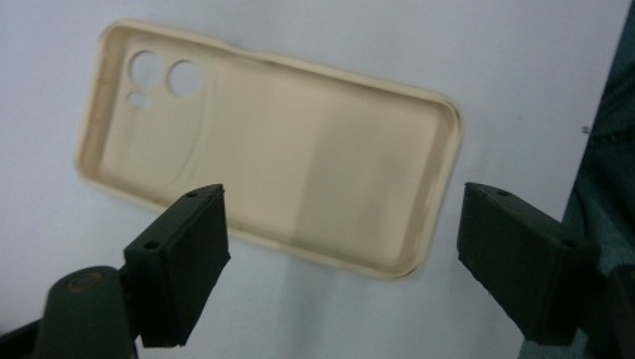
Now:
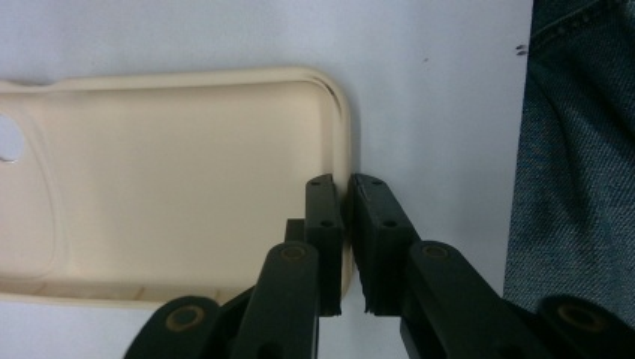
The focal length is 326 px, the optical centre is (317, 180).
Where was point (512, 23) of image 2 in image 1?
[583, 111]
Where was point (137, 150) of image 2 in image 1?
[286, 117]
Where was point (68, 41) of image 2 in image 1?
[269, 29]
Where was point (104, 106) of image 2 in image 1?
[275, 79]
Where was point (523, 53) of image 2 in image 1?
[586, 132]
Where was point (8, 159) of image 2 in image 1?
[178, 95]
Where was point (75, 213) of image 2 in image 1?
[212, 150]
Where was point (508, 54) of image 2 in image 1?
[576, 130]
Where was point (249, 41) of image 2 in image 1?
[401, 68]
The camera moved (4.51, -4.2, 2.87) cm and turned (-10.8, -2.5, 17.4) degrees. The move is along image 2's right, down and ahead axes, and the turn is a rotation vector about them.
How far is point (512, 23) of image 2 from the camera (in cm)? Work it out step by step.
Match in image 1: (583, 111)
Lens distortion: small
Without the rotation = (583, 111) rotated by (10.8, 2.5, -17.4) degrees = (585, -51)
Parallax in y = -51 − 23 = -74 px
Pixels from centre = -51 − 180 = -231 px
Depth = (focal length × move down − pixels from centre × move ahead) / parallax = (326 × (-4.2) − (-231) × 2.87) / (-74) = (-1369.2 − (-662.97)) / (-74) = -706.23 / (-74) = 9.5 cm
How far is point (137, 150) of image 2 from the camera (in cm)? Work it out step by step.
Match in image 1: (286, 117)
Lens distortion: small
Without the rotation = (286, 117) rotated by (10.8, 2.5, -17.4) degrees = (271, 62)
Parallax in x = 271 − 137 = 134 px
Pixels from centre = 271 − 317 = -46 px
Depth = (focal length × move right − pixels from centre × move ahead) / parallax = (326 × 4.51 − (-46) × 2.87) / 134 = (1470.26 − (-132.02)) / 134 = 1602.28 / 134 = 12.0 cm
